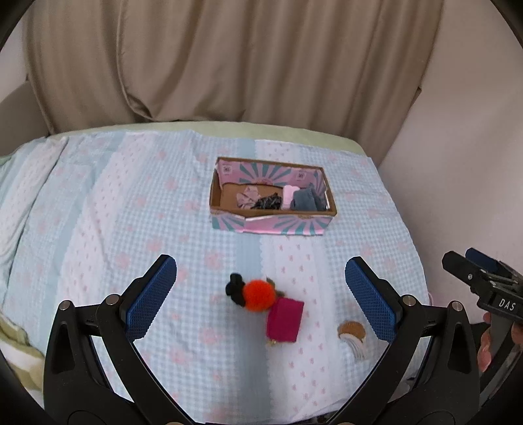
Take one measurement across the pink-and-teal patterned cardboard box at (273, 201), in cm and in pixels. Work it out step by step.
Physical size ≈ 20.5 cm
Edge pixels: (271, 233), (276, 162)
Size in the image = √((276 − 271)² + (233 − 162)²) = 71 px
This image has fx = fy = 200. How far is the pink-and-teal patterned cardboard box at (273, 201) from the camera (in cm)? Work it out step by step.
Distance from the camera = focal length × physical size ÷ size in the image = 200 × 20.5 ÷ 71 = 57.7 cm
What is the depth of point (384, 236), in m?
0.585
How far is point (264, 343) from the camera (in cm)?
36.7
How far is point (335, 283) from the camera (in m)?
0.478
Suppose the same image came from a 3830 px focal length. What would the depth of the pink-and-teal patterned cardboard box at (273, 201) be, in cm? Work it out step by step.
Distance from the camera = focal length × physical size ÷ size in the image = 3830 × 20.5 ÷ 71 = 1105.8 cm
